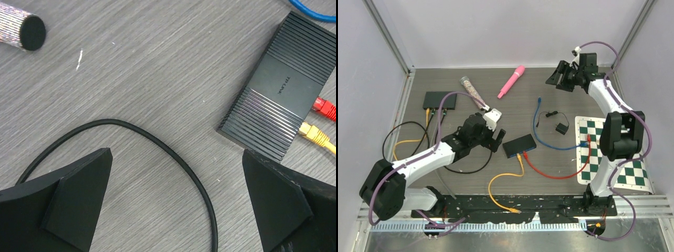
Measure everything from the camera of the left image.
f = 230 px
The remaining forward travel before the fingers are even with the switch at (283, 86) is 8.7 cm.
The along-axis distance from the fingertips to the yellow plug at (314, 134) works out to 5.5 cm.
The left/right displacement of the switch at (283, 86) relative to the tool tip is 10.3 cm to the right.
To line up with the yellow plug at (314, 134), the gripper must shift right.
